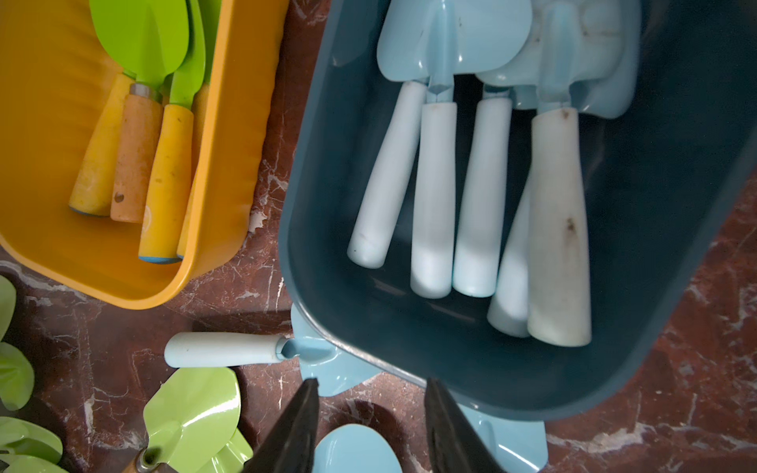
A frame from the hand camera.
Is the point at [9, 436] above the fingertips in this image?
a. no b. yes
a.
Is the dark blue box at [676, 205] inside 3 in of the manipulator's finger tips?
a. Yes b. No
b.
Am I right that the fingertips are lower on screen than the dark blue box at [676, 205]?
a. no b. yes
b.
